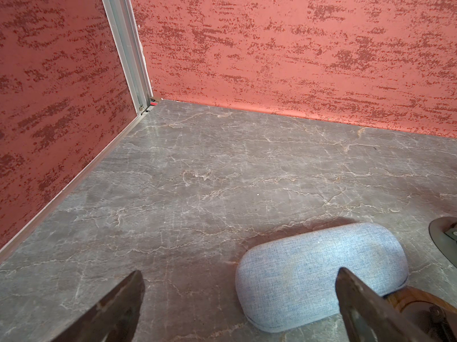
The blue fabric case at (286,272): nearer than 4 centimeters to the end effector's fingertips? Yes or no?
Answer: no
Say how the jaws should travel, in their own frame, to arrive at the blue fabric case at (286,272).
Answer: 4.0 centimeters right / 5.4 centimeters down / 4.4 centimeters forward
